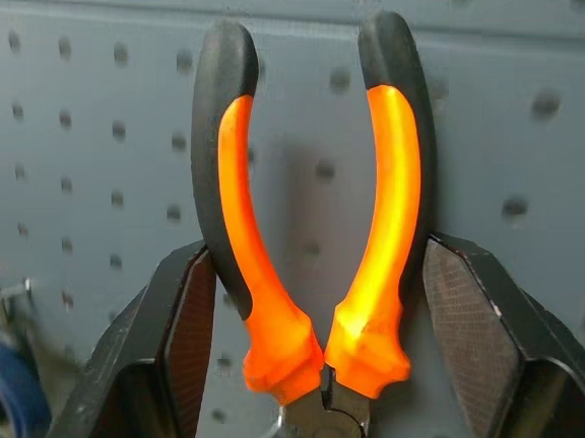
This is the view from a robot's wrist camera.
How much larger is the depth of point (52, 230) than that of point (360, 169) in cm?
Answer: 3.9 centimetres.
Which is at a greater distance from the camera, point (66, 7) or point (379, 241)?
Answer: Point (66, 7).
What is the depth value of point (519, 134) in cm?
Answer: 9.4 centimetres.
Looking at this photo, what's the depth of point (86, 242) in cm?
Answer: 14.1 centimetres.
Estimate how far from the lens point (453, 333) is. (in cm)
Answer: 8.4 centimetres.
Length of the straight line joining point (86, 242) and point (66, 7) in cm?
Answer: 7.9 centimetres.
